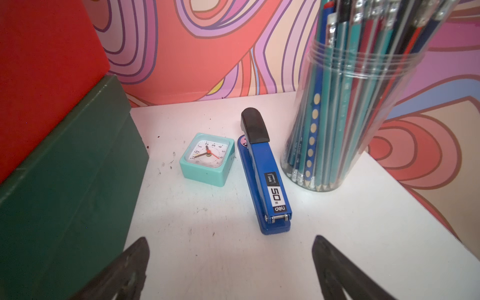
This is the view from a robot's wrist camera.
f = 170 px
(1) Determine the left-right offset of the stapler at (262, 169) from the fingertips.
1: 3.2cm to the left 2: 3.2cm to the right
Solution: 2
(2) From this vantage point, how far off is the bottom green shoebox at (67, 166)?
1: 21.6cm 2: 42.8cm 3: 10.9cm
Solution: 3
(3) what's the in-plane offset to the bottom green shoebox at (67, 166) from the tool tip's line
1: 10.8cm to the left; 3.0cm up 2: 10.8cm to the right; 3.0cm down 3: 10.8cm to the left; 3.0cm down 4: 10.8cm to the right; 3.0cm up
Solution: 1
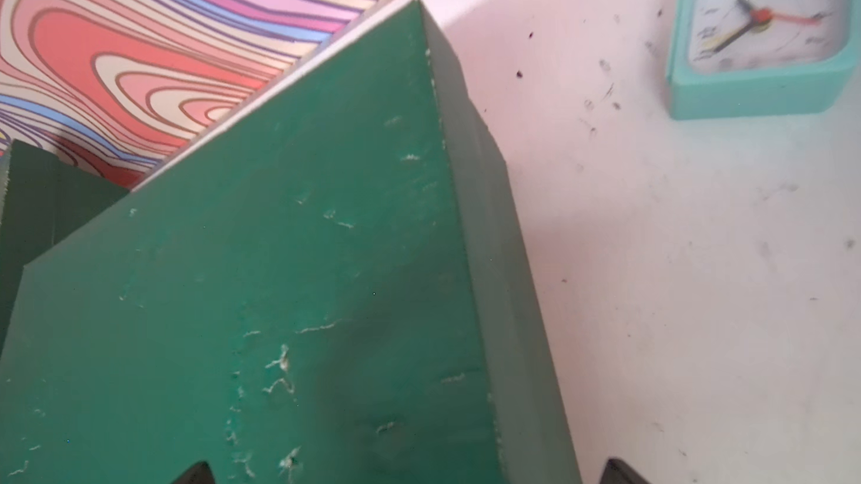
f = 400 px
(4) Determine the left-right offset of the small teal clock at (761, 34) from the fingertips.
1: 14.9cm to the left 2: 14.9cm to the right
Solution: 2
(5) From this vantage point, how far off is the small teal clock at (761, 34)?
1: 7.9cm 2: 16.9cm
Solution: 2
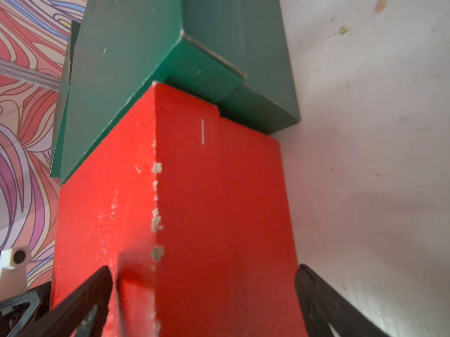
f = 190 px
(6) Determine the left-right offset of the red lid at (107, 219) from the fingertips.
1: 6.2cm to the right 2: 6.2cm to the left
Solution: 2
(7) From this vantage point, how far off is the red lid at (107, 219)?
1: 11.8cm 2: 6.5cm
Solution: 1
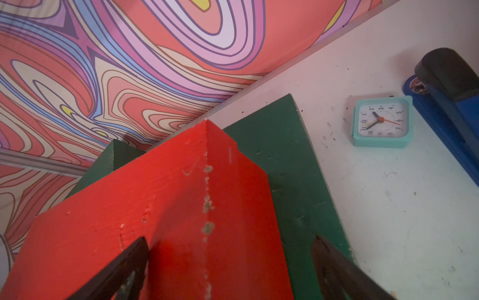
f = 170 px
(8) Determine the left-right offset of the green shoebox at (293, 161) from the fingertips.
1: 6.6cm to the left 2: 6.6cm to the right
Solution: 2
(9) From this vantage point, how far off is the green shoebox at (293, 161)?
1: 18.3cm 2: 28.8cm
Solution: 1
